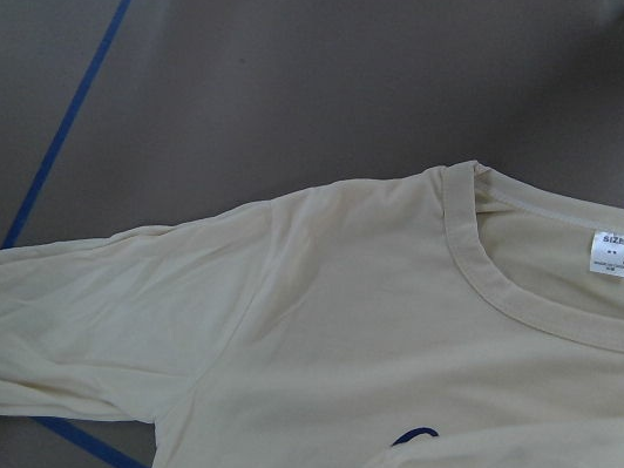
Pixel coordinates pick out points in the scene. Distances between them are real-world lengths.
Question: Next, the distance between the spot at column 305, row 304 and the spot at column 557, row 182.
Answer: 16.9 cm

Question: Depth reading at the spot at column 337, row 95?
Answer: 37.2 cm

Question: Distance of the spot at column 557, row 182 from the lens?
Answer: 32.5 cm

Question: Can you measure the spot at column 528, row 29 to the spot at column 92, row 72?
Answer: 32.1 cm

